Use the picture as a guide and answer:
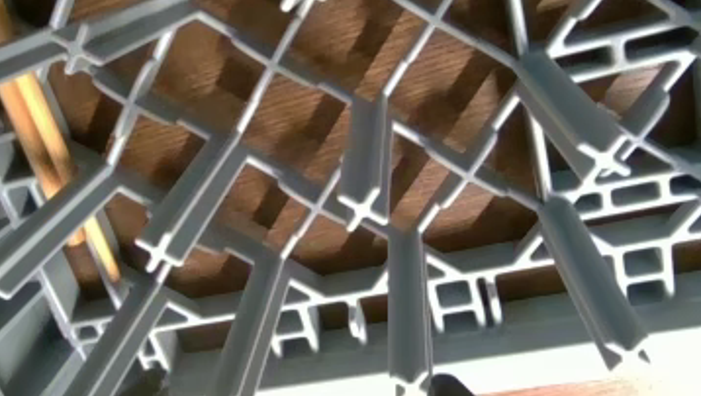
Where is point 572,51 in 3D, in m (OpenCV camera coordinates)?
(0.069, -0.046, 0.205)

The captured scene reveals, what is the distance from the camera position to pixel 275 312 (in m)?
0.226

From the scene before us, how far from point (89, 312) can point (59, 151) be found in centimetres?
7.8

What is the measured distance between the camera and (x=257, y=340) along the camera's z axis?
8.08 inches

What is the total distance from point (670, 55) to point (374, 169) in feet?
0.357

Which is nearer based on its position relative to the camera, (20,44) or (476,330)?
(20,44)

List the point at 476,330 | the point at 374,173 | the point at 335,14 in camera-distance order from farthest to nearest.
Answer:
the point at 476,330 → the point at 335,14 → the point at 374,173

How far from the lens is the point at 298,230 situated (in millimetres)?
232

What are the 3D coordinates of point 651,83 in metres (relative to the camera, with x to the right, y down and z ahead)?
(0.097, -0.037, 0.214)

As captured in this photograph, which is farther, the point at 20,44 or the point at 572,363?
the point at 572,363

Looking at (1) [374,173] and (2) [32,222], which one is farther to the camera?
(2) [32,222]

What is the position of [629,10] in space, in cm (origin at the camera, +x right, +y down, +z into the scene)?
(8.9, -6.0, 20.9)

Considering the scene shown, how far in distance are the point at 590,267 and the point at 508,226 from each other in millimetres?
59

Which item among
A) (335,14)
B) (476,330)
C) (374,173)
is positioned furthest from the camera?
(476,330)

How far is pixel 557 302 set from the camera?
0.256 m

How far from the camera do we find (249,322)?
20.9 centimetres

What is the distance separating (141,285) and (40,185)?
0.185 ft

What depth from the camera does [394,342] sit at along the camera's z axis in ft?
0.606

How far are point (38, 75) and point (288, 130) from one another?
0.310 ft

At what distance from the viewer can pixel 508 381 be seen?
246 mm

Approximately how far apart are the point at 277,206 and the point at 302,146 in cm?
2.9

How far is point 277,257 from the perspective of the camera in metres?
0.245

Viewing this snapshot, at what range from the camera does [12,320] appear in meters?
0.239
